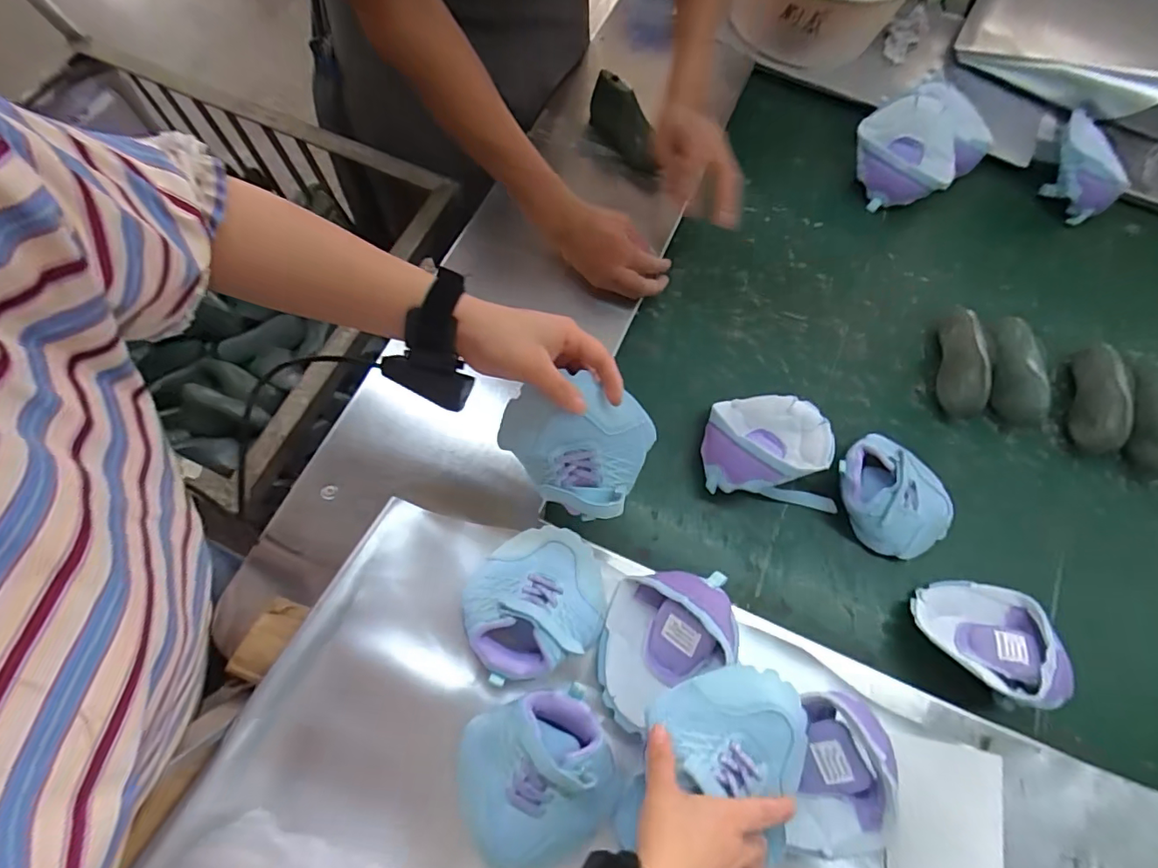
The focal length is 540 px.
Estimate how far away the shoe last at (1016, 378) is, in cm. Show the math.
Edges: (1023, 319), (1019, 426)
Actual size ≈ 13.2 cm
Size in pixels = √((1023 - 1019)² + (426 - 319)²) = 107 px
Depth = focal length · actual size / size in pixels = 540 · 13.2 / 107 = 66.6 cm
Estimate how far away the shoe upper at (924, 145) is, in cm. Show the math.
Edges: (857, 180), (977, 110)
Actual size ≈ 19.3 cm
Size in pixels = √((977 - 857)² + (180 - 110)²) = 139 px
Depth = focal length · actual size / size in pixels = 540 · 19.3 / 139 = 75.0 cm
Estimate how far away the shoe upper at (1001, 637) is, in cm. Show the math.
Edges: (918, 588), (1067, 701)
Actual size ≈ 18.8 cm
Size in pixels = √((1067 - 918)² + (701 - 588)²) = 187 px
Depth = focal length · actual size / size in pixels = 540 · 18.8 / 187 = 54.3 cm
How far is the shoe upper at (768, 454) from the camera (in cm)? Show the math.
Edges: (700, 453), (834, 453)
Actual size ≈ 15.0 cm
Size in pixels = 834 - 700 = 134 px
Depth = focal length · actual size / size in pixels = 540 · 15.0 / 134 = 60.4 cm
